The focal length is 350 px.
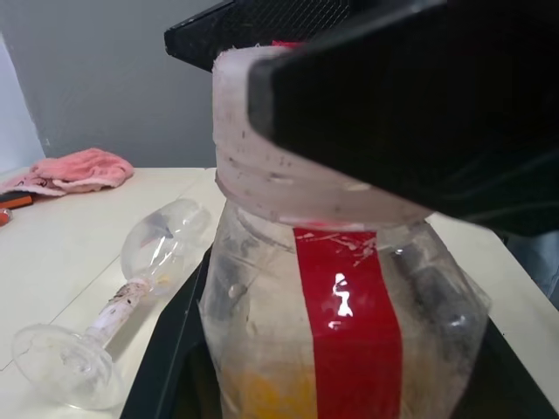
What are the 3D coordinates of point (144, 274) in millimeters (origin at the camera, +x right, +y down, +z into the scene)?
(-112, 52, 284)

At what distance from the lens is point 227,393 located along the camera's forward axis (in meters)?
0.061

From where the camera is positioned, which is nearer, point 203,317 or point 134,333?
point 203,317

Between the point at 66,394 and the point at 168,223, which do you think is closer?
the point at 66,394

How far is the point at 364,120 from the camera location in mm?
50

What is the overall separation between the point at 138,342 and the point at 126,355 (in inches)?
0.51

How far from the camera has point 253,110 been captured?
5.9 cm

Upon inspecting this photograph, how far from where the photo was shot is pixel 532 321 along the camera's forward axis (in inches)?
10.56

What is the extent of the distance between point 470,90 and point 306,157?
0.026 metres

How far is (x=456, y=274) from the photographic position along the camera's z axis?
0.218 feet

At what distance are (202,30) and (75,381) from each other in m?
0.235

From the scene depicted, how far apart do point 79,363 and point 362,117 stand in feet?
0.779

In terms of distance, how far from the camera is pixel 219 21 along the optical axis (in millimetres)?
80

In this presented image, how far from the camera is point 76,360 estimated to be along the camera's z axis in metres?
0.211

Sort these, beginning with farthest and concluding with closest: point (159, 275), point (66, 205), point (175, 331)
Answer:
1. point (66, 205)
2. point (159, 275)
3. point (175, 331)

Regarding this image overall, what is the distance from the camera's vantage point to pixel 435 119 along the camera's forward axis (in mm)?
45

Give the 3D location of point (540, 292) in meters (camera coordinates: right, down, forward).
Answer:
(0.223, 0.070, 0.298)

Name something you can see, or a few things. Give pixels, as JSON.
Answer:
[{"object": "bottle", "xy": [341, 305]}]
